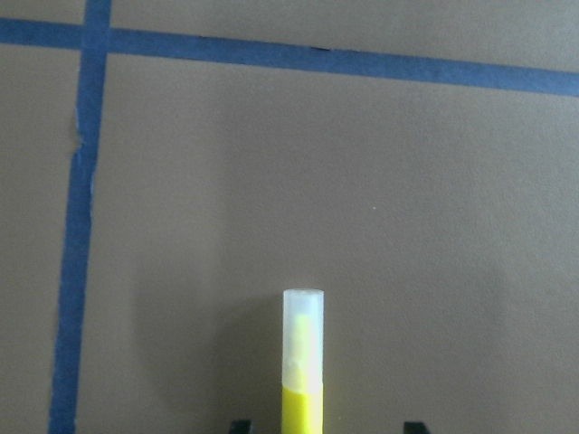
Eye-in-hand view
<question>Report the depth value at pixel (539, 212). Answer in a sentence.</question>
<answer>From where the picture was taken, pixel (539, 212) is about 178 millimetres away.</answer>
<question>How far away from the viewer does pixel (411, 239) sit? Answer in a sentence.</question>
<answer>In camera coordinates, pixel (411, 239) has a depth of 173 millimetres.</answer>
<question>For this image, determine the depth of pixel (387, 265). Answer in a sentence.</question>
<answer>The range from the camera to pixel (387, 265) is 172 millimetres.</answer>
